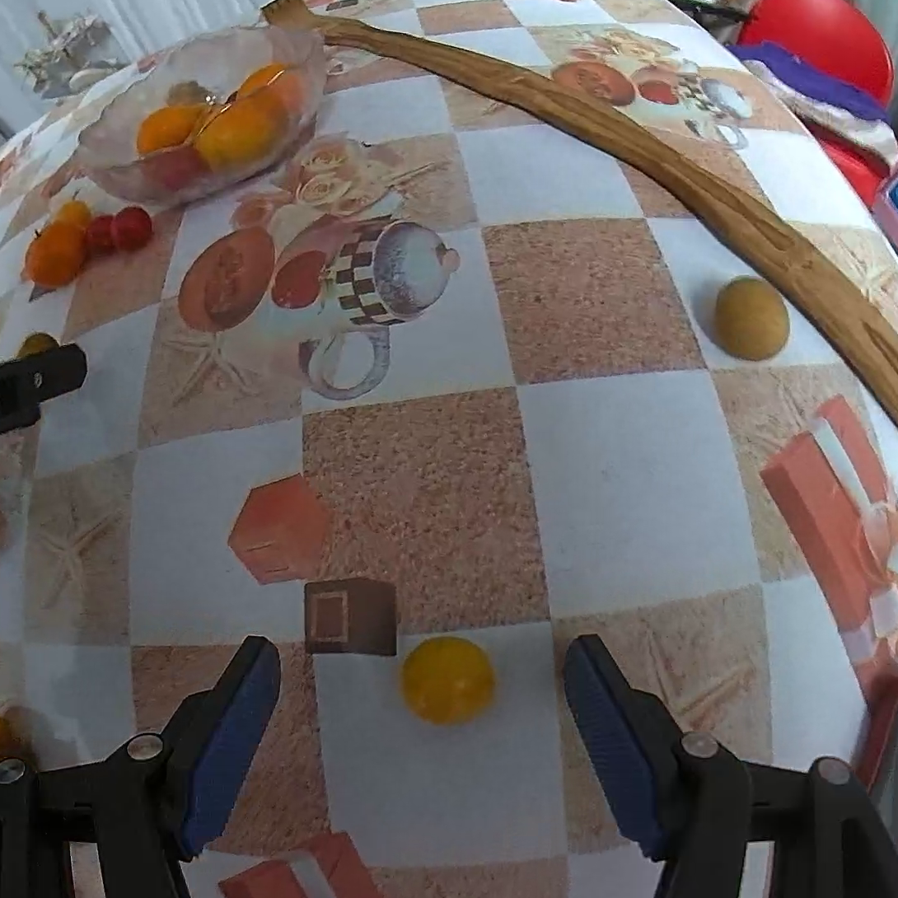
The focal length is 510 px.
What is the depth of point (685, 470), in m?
0.128
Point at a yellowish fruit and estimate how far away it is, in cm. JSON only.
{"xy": [750, 326], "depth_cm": 11.9}
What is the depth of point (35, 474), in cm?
16.5
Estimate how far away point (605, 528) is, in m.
0.128
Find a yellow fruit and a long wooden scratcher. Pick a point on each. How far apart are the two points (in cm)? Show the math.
Yellow fruit: pixel (448, 683), depth ≈ 11.1 cm
Long wooden scratcher: pixel (741, 222), depth ≈ 13.2 cm
Offset in the image plane ≈ 18.0 cm
Depth offset = 13.2 - 11.1 = 2.1 cm
Distance = sqrt(offset in the image plane^2 + depth offset^2) = sqrt(18.0^2 + 2.1^2) = 18.1 cm
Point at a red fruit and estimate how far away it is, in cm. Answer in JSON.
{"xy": [133, 226], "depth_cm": 17.3}
